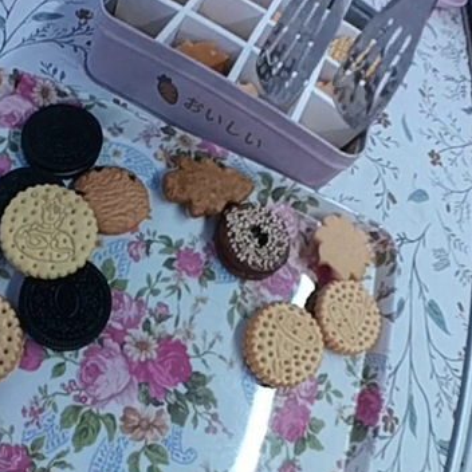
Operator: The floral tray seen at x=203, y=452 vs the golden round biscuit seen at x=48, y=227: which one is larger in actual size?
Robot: the floral tray
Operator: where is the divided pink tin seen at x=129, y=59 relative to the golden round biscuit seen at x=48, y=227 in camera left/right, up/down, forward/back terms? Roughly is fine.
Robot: right by 33 mm, up by 101 mm, forward by 33 mm
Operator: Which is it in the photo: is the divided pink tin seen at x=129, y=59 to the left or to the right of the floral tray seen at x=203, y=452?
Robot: left
